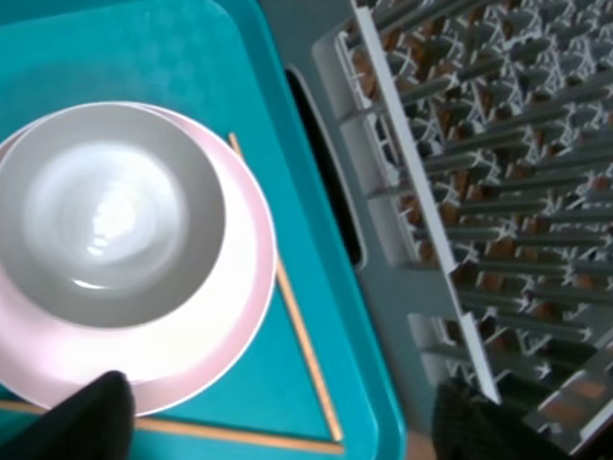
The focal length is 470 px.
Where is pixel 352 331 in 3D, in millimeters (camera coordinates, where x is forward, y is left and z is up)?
(363, -35, -78)

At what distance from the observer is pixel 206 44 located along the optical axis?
1.039 ft

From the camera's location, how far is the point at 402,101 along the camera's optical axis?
1.156 feet

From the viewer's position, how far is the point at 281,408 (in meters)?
0.339

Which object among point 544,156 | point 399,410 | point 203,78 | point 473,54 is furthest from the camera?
point 544,156

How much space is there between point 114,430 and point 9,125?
246 mm

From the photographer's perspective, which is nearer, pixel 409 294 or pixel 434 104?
pixel 409 294

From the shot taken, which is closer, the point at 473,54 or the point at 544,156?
the point at 473,54

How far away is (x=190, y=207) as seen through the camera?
0.953 ft

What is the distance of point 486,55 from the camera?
411mm

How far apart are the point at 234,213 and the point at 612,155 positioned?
0.380 metres

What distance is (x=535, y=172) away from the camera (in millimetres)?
437

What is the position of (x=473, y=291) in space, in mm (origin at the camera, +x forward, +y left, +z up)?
(388, -135, -50)

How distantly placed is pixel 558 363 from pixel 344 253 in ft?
0.720

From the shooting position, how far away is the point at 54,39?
0.900 ft

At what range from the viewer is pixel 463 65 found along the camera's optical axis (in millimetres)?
405

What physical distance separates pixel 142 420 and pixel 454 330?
0.211m

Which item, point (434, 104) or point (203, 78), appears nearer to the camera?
point (203, 78)

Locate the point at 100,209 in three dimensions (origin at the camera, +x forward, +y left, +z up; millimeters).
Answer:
(279, 125, 13)

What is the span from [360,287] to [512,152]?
0.626 ft

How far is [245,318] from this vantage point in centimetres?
31.2

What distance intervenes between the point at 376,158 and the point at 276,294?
0.119 m

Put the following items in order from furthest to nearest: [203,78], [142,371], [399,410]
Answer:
[399,410] > [203,78] > [142,371]
